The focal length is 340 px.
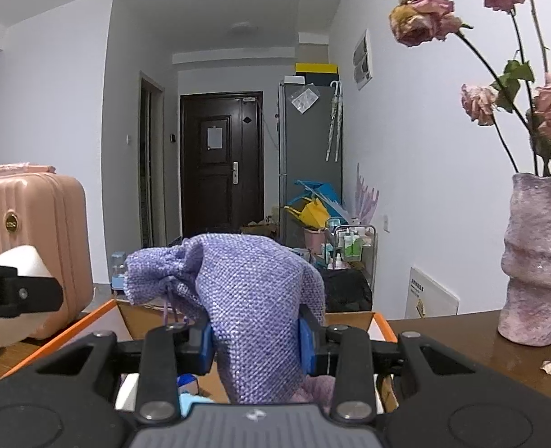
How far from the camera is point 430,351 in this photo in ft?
0.264

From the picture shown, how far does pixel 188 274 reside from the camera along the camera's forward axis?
0.493 feet

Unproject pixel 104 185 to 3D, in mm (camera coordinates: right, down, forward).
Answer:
(-1423, -335, 2542)

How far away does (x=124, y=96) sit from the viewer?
2803 mm

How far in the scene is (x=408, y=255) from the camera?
146.1 centimetres

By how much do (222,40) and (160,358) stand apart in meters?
4.519

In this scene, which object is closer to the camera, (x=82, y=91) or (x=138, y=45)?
(x=82, y=91)

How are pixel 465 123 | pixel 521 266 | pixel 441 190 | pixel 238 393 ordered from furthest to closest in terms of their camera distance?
pixel 441 190, pixel 465 123, pixel 521 266, pixel 238 393

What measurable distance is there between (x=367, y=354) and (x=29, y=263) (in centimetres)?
17.1

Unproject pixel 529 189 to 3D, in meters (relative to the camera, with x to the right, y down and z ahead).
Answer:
(0.346, -0.049, 0.357)

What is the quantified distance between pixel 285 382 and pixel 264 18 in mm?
3913

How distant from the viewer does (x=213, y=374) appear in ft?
1.160

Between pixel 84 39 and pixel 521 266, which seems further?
pixel 84 39

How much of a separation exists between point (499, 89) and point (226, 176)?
455.4 centimetres

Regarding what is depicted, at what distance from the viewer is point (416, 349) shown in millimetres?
81

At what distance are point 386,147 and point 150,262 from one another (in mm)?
1789

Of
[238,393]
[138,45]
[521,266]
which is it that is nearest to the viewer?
[238,393]

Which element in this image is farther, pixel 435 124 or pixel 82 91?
pixel 82 91

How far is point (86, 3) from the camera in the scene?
2.210 m

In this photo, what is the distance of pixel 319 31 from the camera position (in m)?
3.255

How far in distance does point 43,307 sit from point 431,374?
15.6 centimetres

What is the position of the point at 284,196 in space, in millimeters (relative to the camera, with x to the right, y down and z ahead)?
(84, -245, 2968)

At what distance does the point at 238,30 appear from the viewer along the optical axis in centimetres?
355.6
